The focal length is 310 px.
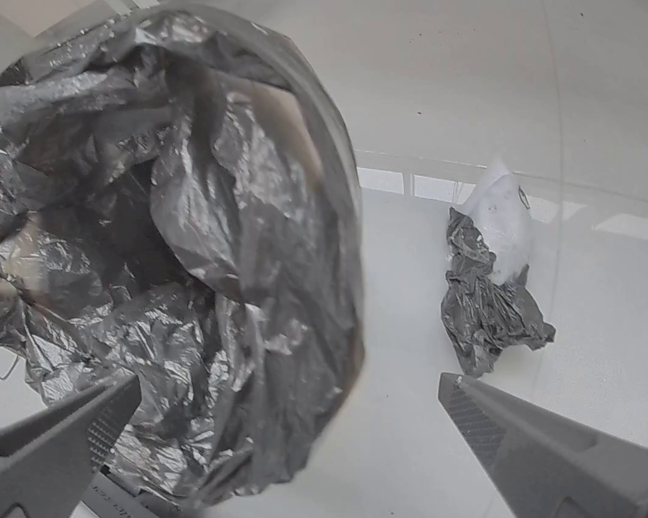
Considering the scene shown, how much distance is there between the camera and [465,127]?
0.364 meters

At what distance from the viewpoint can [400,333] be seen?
0.349 m

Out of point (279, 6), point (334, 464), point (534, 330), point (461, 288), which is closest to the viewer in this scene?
point (534, 330)

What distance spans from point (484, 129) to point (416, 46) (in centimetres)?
16.7

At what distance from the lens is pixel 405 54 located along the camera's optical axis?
0.401 m

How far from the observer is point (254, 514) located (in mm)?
350

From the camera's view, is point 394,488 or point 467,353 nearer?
point 467,353

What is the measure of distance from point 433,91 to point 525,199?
0.206m

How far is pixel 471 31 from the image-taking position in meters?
0.379

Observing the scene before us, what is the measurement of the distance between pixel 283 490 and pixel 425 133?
1.577 ft

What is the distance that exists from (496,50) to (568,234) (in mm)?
271

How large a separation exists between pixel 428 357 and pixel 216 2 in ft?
2.637

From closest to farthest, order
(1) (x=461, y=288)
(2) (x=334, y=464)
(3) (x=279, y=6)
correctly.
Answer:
(1) (x=461, y=288) < (2) (x=334, y=464) < (3) (x=279, y=6)

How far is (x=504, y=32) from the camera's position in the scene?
0.365m

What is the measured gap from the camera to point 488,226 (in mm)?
277

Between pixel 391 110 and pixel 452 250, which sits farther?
pixel 391 110

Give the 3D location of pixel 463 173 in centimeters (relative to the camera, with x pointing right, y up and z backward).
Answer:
(16.9, 9.8, -35.7)

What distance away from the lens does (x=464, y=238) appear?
29.5 cm

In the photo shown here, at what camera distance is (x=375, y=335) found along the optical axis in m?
0.356

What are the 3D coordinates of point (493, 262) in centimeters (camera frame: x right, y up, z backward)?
(15.5, -0.5, -27.5)

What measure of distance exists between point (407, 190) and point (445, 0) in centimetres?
34.5

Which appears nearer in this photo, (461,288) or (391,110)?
(461,288)

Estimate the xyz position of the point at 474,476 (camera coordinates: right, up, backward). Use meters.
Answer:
(0.169, -0.240, -0.301)
